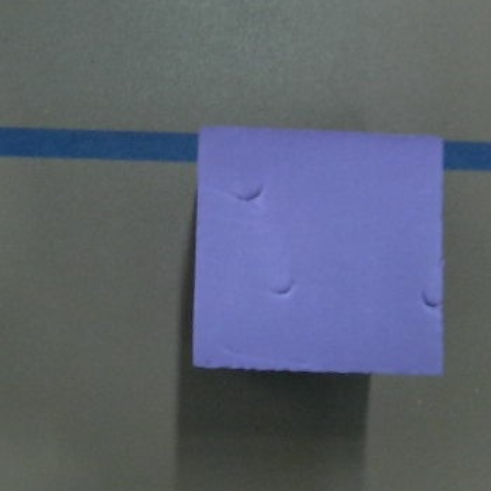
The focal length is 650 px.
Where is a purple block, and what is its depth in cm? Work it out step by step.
Position in the image: (319, 223)
Opposite edges: (197, 247), (441, 254)
Size in the image = sqrt((441 - 197)^2 + (254 - 247)^2) = 244 px
True size ≈ 6.0 cm
Distance = focal length * true size / size in the image = 650 * 6.0 / 244 = 16.0 cm
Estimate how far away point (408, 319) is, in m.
0.159
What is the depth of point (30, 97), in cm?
21.9
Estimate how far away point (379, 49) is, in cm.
22.2
